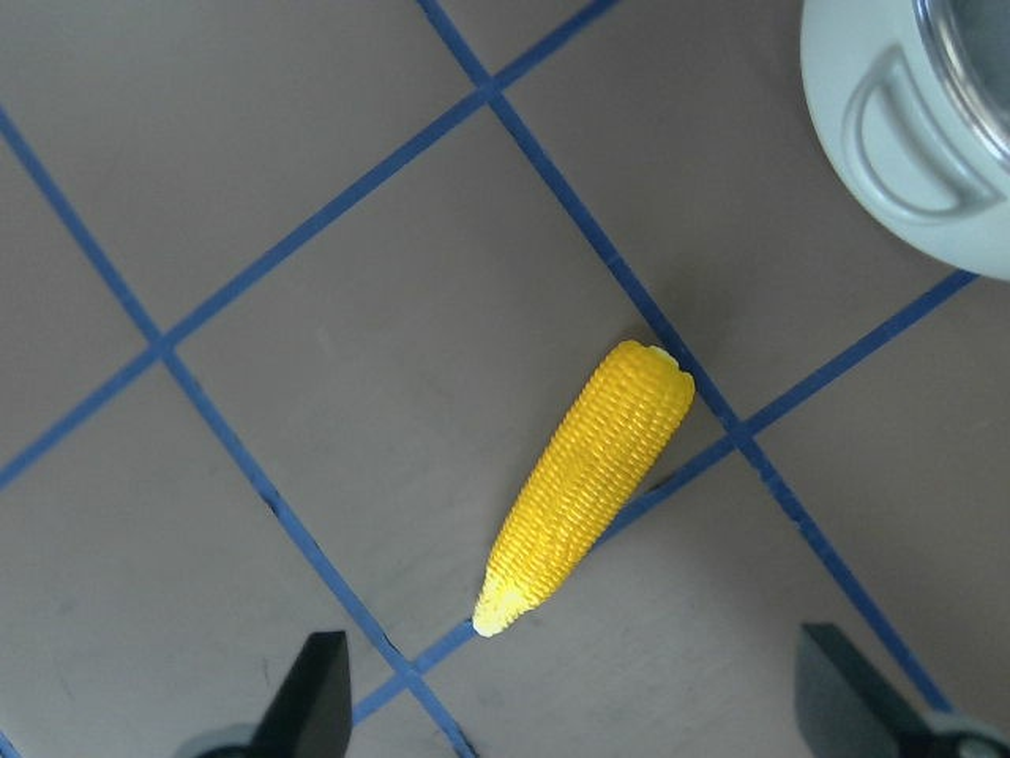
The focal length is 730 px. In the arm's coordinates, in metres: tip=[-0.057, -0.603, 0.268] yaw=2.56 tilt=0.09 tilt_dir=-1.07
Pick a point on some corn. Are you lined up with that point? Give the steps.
Corn: at (633, 403)
Going straight down, the gripper lands at: (566, 465)
Gap right in the image ≈ 0.034 m
Gap up in the image ≈ 0.033 m
Image right, in the arm's axes = (cos(yaw), sin(yaw)) = (cos(2.56), sin(2.56)) = (-0.836, 0.549)
Image up, in the arm's axes = (-sin(yaw), cos(yaw)) = (-0.549, -0.836)
Move = gap right × image right + gap up × image up = 0.034 × (-0.836, 0.549) + 0.033 × (-0.549, -0.836) = (-0.047, -0.009) m
Target = tip + move = (-0.057, -0.603) + (-0.047, -0.009) = (-0.104, -0.612) m
Distance to move = √((-0.047)² + (-0.009)²) = 0.048 m
Lined up (within 0.02 m)? 0.048 ≥ 0.02, so no
